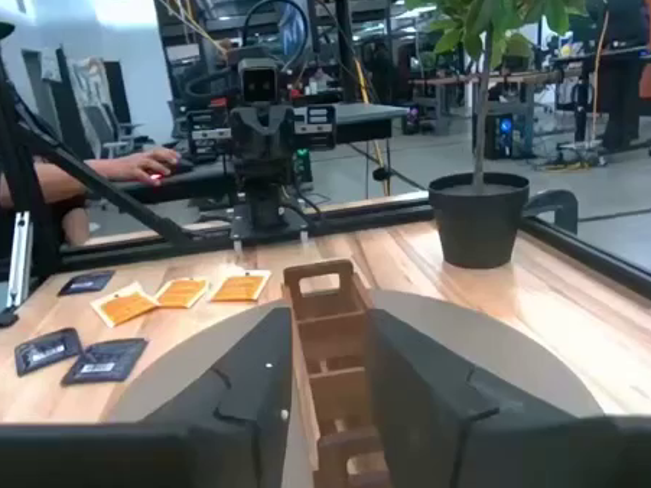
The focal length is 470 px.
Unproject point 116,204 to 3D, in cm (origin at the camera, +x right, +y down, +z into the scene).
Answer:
(-33.0, -6.2, 71.1)

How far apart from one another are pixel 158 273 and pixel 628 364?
1.884 ft

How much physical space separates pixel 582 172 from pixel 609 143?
0.511 meters

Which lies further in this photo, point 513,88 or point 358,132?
point 513,88

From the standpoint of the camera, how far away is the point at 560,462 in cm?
4.5

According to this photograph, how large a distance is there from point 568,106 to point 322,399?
519.3 cm

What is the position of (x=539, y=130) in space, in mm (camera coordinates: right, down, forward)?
(2235, -1194, 5127)

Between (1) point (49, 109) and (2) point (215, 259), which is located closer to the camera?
(2) point (215, 259)

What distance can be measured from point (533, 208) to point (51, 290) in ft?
2.334

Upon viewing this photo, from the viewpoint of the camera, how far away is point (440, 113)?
5.683m

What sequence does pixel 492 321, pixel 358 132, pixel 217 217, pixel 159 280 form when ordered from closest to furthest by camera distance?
1. pixel 492 321
2. pixel 159 280
3. pixel 217 217
4. pixel 358 132

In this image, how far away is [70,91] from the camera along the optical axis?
461.3 cm

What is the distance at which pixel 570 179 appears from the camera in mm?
4073

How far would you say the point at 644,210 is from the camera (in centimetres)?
323.1

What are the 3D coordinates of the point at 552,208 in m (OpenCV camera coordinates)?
(0.326, -0.051, 0.706)

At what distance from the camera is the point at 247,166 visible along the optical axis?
704 mm

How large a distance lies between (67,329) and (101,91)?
4926mm

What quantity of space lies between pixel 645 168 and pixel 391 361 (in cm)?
490.6

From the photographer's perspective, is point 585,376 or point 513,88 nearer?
point 585,376

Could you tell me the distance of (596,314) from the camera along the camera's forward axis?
0.472 meters

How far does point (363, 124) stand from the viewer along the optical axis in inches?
45.25

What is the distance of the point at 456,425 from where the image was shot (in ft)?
0.209

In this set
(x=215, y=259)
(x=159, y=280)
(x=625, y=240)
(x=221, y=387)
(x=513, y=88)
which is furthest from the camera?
(x=513, y=88)
